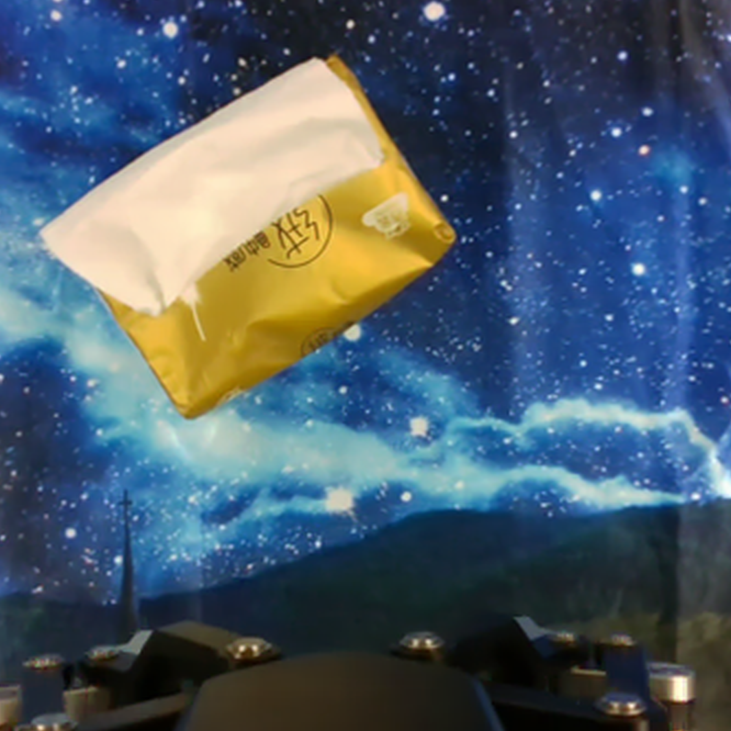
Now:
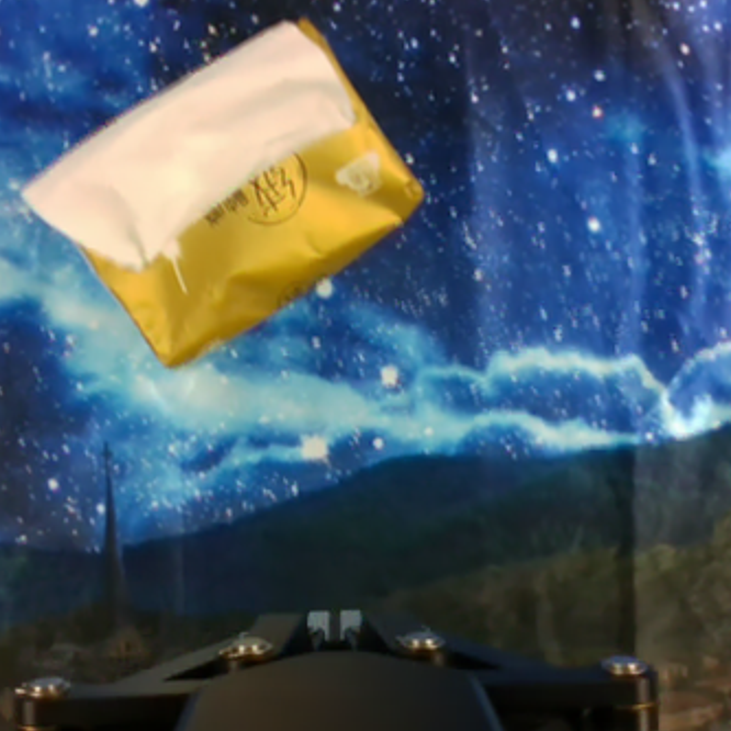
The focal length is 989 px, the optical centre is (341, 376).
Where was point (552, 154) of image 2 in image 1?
[595, 193]
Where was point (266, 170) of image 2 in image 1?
[289, 211]
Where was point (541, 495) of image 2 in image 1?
[578, 554]
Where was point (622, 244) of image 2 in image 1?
[669, 290]
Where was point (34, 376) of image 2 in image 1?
[54, 420]
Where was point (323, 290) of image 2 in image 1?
[351, 335]
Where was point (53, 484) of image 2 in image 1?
[71, 533]
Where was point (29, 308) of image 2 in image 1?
[51, 349]
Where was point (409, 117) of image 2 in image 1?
[444, 153]
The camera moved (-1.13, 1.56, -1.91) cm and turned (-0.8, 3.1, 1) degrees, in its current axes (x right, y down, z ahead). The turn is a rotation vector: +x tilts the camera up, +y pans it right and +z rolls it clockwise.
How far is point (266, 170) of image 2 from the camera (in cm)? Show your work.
In image 1: (289, 211)
Lens distortion: small
With the camera's turn undone = (289, 211) rotated by (0.8, -3.1, -1) degrees = (232, 197)
Shift in x = 232 - 266 = -34 px
Pixels from centre = 232 - 341 = -109 px
Depth = (focal length × move right - pixels from centre × move ahead) / shift = (989 × (-1.13) - (-109) × (-1.91)) / (-34) = (-1117.57 - 208.19) / (-34) = -1325.76 / (-34) = 39.0 cm
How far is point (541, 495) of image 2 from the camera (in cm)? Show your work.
In image 1: (578, 554)
Lens distortion: small
With the camera's turn undone = (578, 554) rotated by (0.8, -3.1, -1) degrees = (524, 534)
Shift in y = 534 - 495 = 39 px
Pixels from centre = 534 - 376 = 158 px
Depth = (focal length × move down - pixels from centre × move ahead) / shift = (989 × 1.56 - 158 × (-1.91)) / 39 = (1542.84 - (-301.78)) / 39 = 1844.62 / 39 = 47.3 cm
